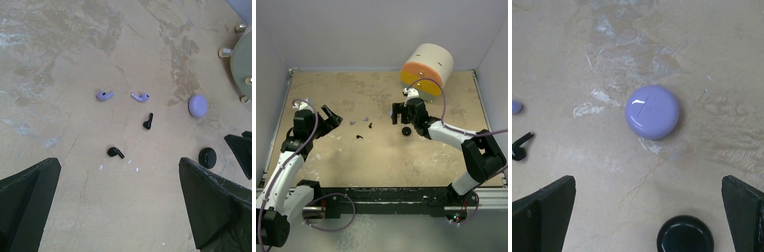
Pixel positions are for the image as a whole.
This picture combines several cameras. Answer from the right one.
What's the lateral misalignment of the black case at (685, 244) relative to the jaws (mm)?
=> Right by 31 mm
